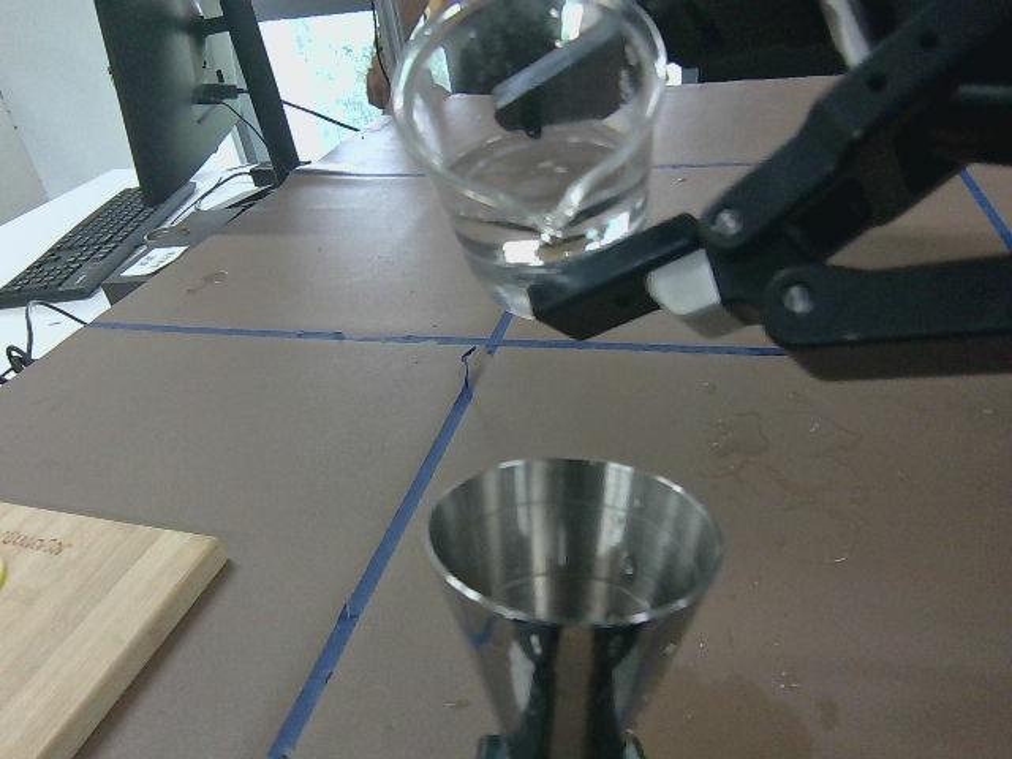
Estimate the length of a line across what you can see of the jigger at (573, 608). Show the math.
Real span ≈ 4.4 cm
Edge pixels: (451, 608), (696, 608)
Span in the image = 696 - 451 = 245 px
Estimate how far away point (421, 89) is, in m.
0.149
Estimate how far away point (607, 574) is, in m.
0.163
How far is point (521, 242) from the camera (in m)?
0.151
